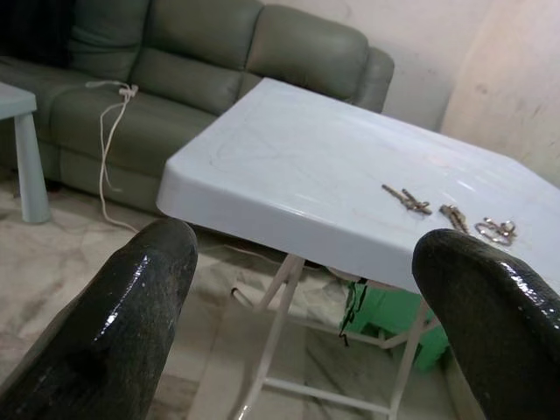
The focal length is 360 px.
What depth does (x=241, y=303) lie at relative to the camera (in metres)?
1.18

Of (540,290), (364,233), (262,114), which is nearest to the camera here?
(540,290)

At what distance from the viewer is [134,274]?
6.8cm

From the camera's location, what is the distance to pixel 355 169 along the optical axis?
47.7 cm

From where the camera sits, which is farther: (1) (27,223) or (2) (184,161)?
(1) (27,223)

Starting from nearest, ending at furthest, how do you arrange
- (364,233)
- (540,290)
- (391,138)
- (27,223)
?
(540,290), (364,233), (391,138), (27,223)

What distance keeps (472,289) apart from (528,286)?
0.038 ft

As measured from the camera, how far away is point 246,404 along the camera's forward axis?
814mm

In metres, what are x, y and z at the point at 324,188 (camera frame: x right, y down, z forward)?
(0.040, -0.023, 0.382)

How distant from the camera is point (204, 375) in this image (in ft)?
3.04

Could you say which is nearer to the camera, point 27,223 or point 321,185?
point 321,185

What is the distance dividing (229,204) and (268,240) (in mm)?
45

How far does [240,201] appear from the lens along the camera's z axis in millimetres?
301

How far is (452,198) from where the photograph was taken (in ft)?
1.62

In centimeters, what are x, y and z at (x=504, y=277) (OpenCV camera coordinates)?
(4.2, 1.3, 6.9)

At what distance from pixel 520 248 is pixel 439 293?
38.3 centimetres

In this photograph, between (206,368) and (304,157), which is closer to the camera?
(304,157)

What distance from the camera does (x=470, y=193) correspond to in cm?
54.0

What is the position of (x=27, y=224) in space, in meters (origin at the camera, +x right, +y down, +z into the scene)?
(-0.880, 0.050, 1.203)

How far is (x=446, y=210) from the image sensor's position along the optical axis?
42.9 centimetres

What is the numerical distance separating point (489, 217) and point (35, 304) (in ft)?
3.58

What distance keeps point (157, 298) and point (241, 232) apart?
23.7 centimetres

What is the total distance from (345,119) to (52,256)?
99.5cm
